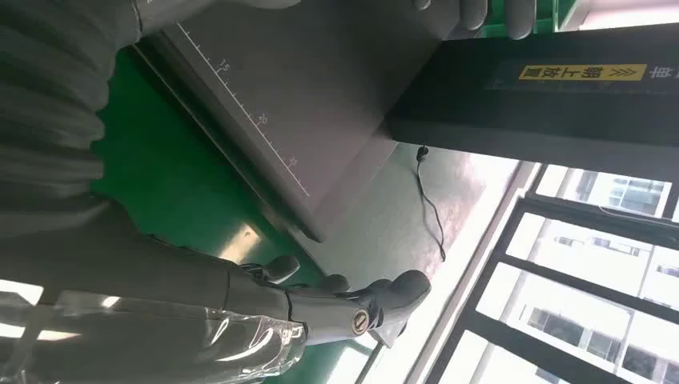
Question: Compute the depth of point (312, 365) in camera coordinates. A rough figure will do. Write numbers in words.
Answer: fifty-one centimetres

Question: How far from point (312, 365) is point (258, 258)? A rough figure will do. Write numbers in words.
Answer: twenty-five centimetres

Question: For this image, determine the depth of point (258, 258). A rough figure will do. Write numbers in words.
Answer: thirty-six centimetres

